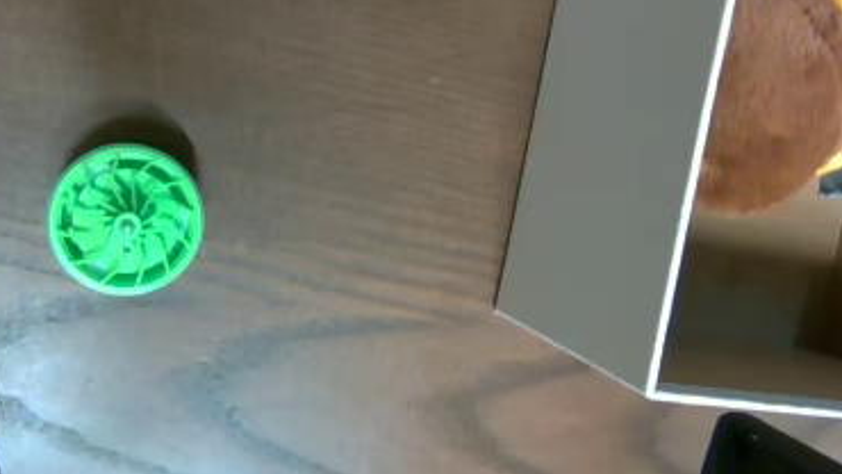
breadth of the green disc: 51 millimeters
